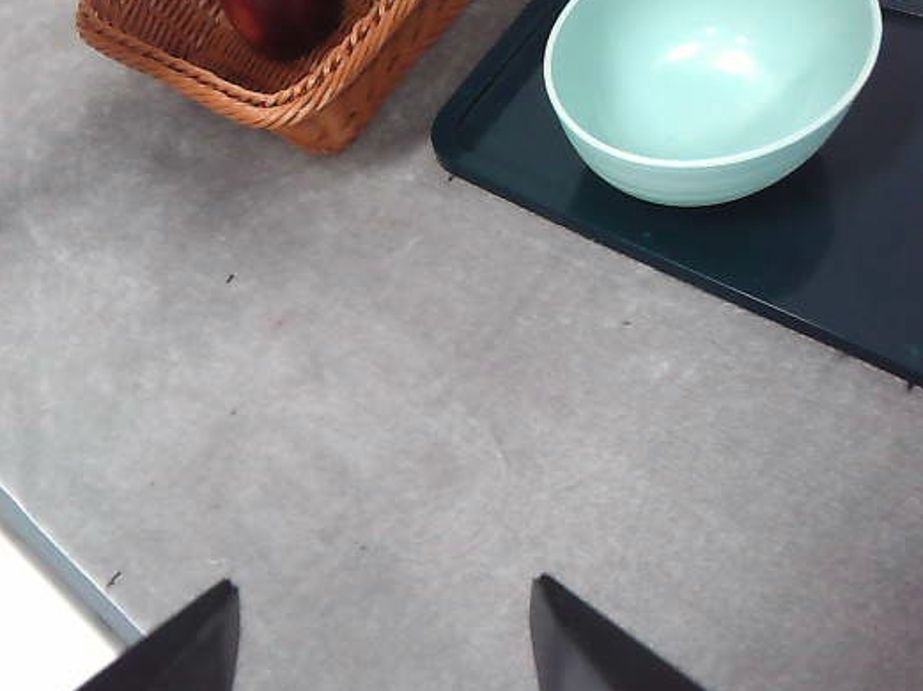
Turning the picture 90 degrees clockwise into portrait, which half would hold the red fruit at (x=282, y=23), the top or bottom?

top

Stitching this image onto the right end of a panorama, would the basket at (x=172, y=34) sit nearer the stitch line than the far edge?

yes

To make more packing room between the gripper and the red fruit at (x=282, y=23), which direction should the red fruit at (x=282, y=23) be pushed, as seen from the camera, right or left?

left

